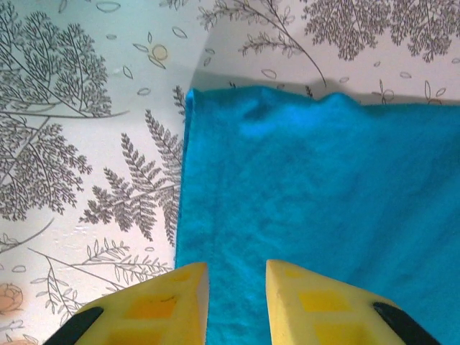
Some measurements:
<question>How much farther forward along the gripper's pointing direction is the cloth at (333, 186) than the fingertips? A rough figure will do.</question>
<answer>3 inches</answer>
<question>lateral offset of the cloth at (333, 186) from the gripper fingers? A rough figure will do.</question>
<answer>right 2 inches</answer>
